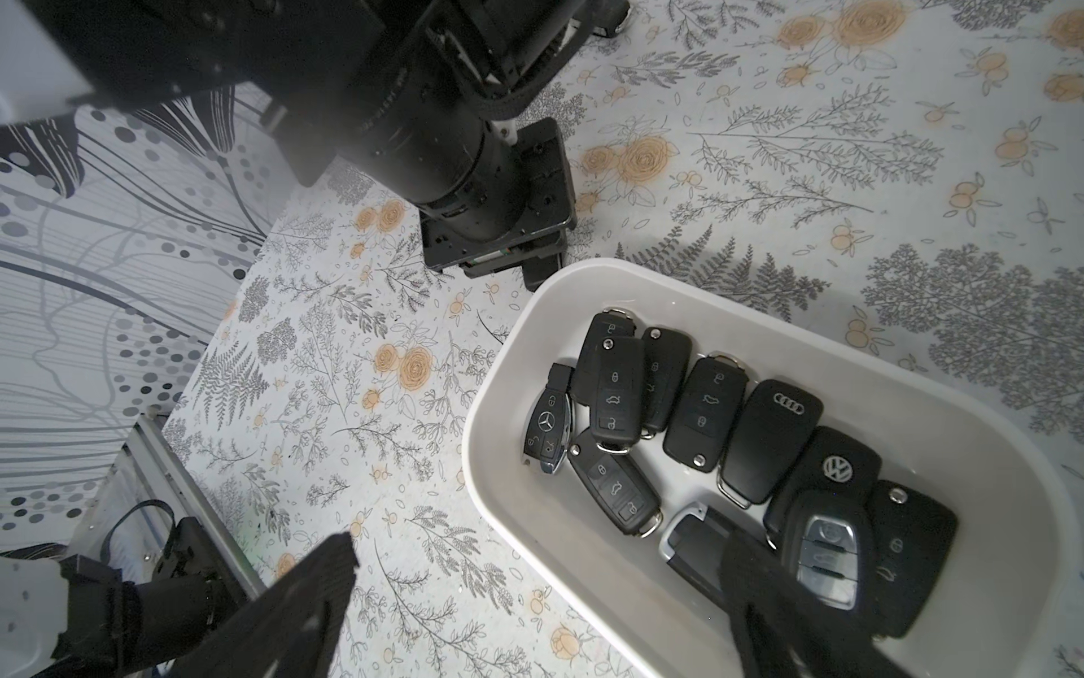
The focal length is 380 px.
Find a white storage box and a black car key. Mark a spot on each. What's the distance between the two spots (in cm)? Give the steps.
White storage box: at (950, 448), depth ≈ 17.4 cm
Black car key: at (912, 521), depth ≈ 18.2 cm
Gap across the image ≈ 3.6 cm
Depth gap = 18.2 - 17.4 = 0.8 cm
Straight-line distance = √(gap across the image² + depth gap²) = √(3.6² + 0.8²) = 3.7 cm
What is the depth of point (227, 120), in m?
0.511
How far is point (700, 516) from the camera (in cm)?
21.9
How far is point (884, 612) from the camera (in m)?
0.178
